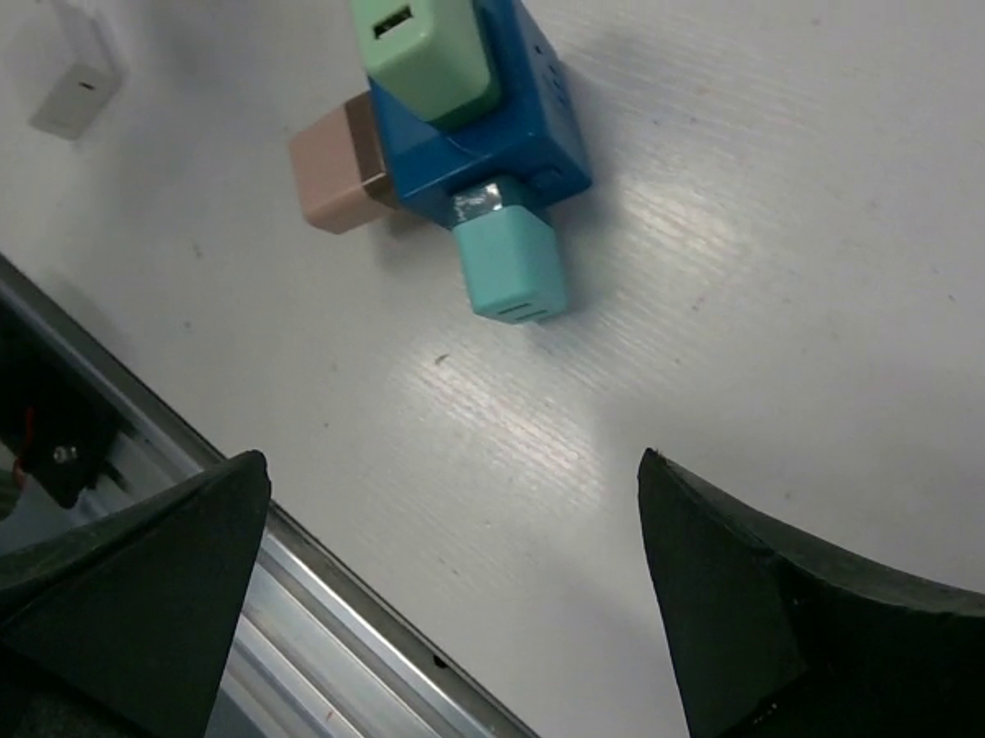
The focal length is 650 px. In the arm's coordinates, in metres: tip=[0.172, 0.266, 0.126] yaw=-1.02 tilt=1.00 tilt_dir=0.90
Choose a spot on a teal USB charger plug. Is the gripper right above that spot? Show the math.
Teal USB charger plug: at (424, 50)
Going straight down, the gripper lands at: (602, 447)
Gap right in the image ≈ -0.017 m
Gap up in the image ≈ 0.111 m
Image right, in the arm's axes = (cos(yaw), sin(yaw)) = (cos(-1.02), sin(-1.02)) = (0.523, -0.852)
Image up, in the arm's axes = (-sin(yaw), cos(yaw)) = (0.852, 0.523)
Move = gap right × image right + gap up × image up = -0.017 × (0.523, -0.852) + 0.111 × (0.852, 0.523) = (0.086, 0.073) m
New position = tip + move = (0.172, 0.266) + (0.086, 0.073) = (0.258, 0.339) m
Length of the move = √(0.086² + 0.073²) = 0.113 m
Lined up (within 0.02 m)? 0.113 ≥ 0.02, so no
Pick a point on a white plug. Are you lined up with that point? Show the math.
White plug: at (59, 61)
Going straight down, the gripper lands at: (602, 447)
Gap right in the image ≈ -0.310 m
Gap up in the image ≈ 0.218 m
Image right, in the arm's axes = (cos(yaw), sin(yaw)) = (cos(-1.02), sin(-1.02)) = (0.523, -0.852)
Image up, in the arm's axes = (-sin(yaw), cos(yaw)) = (0.852, 0.523)
Move = gap right × image right + gap up × image up = -0.310 × (0.523, -0.852) + 0.218 × (0.852, 0.523) = (0.024, 0.378) m
New position = tip + move = (0.172, 0.266) + (0.024, 0.378) = (0.196, 0.644) m
Length of the move = √(0.024² + 0.378²) = 0.379 m
Lined up (within 0.02 m)? 0.379 ≥ 0.02, so no
